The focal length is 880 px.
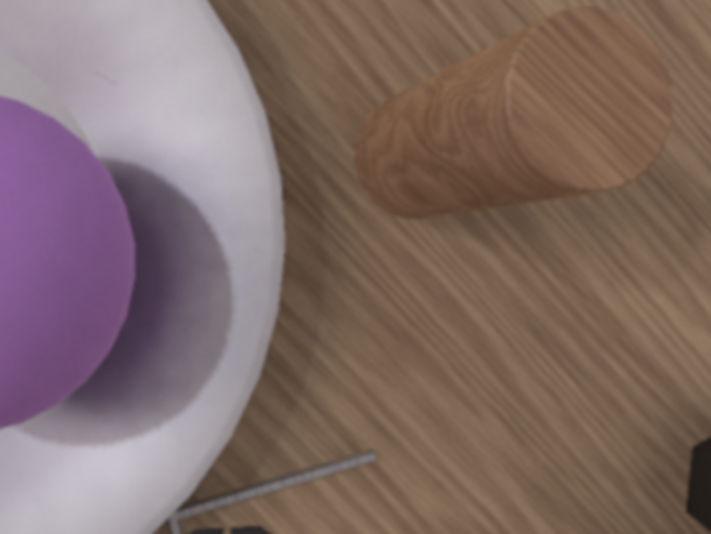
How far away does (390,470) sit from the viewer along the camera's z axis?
0.23 metres

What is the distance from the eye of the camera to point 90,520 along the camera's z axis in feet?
0.63

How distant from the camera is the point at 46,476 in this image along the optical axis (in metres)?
0.20

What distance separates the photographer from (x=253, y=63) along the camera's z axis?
8.76 inches

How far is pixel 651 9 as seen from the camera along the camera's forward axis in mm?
261

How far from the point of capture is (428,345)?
0.781ft
